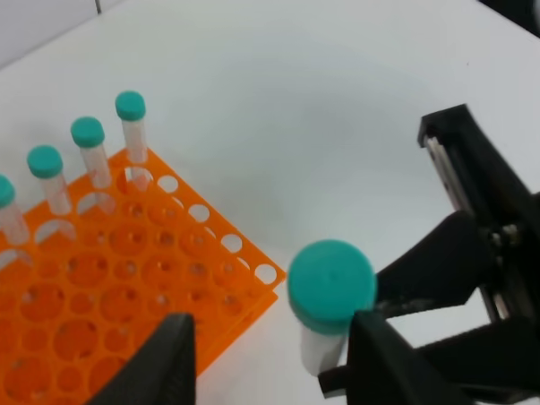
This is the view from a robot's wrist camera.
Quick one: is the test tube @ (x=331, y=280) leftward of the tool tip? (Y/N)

N

